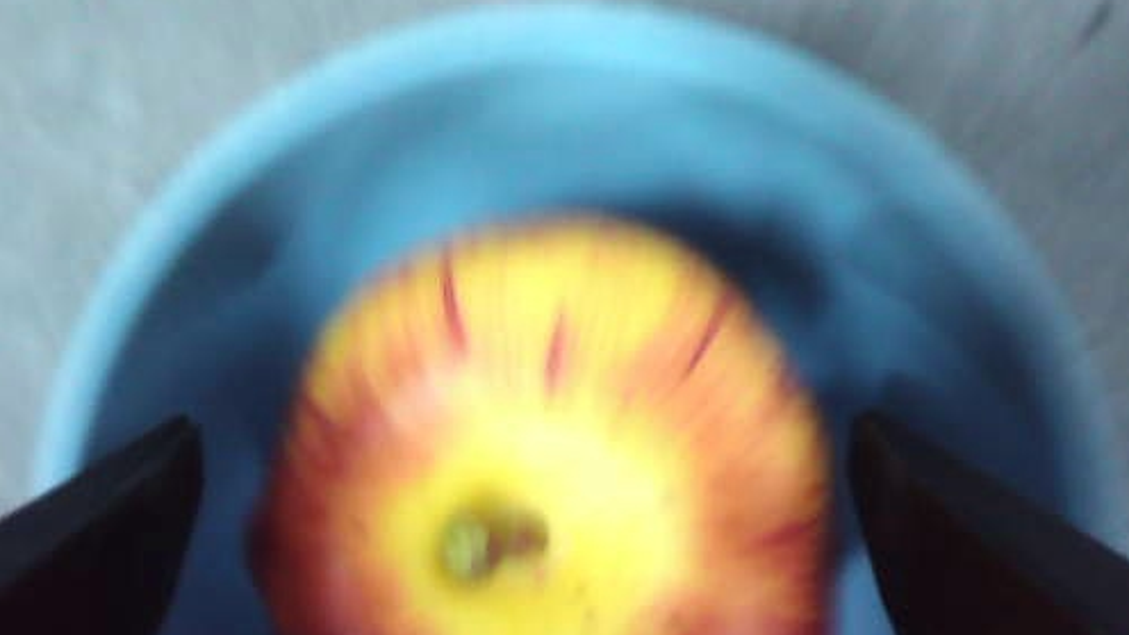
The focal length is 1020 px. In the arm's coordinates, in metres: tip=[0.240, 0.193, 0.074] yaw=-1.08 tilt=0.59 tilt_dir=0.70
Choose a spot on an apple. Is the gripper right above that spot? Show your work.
Apple: pixel (540, 529)
Going straight down, the gripper lands at: (533, 448)
Offset right in the picture ≈ 0.002 m
Offset up in the picture ≈ -0.008 m
Picture right, in the arm's axes = (cos(yaw), sin(yaw)) = (cos(-1.08), sin(-1.08)) = (0.471, -0.882)
Picture up, in the arm's axes = (-sin(yaw), cos(yaw)) = (0.882, 0.471)
Move = offset right · picture right + offset up · picture up = 0.002 · (0.471, -0.882) + (-0.008) · (0.882, 0.471) = (-0.006, -0.006) m
Goal = tip + move = (0.240, 0.193) + (-0.006, -0.006) = (0.234, 0.187) m
Length of the move = √((-0.006)² + (-0.006)²) = 0.008 m
Lined up (within 0.02 m)? 0.008 < 0.02, so yes
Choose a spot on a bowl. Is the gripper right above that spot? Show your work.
Bowl: pixel (909, 301)
Going straight down, the gripper lands at: (533, 448)
Offset right in the picture ≈ 0.046 m
Offset up in the picture ≈ 0.018 m
Picture right, in the arm's axes = (cos(yaw), sin(yaw)) = (cos(-1.08), sin(-1.08)) = (0.471, -0.882)
Picture up, in the arm's axes = (-sin(yaw), cos(yaw)) = (0.882, 0.471)
Move = offset right · picture right + offset up · picture up = 0.046 · (0.471, -0.882) + 0.018 · (0.882, 0.471) = (0.038, -0.032) m
Goal = tip + move = (0.240, 0.193) + (0.038, -0.032) = (0.278, 0.161) m
Length of the move = √(0.038² + (-0.032)²) = 0.050 m
Lined up (within 0.02 m)? 0.050 ≥ 0.02, so no
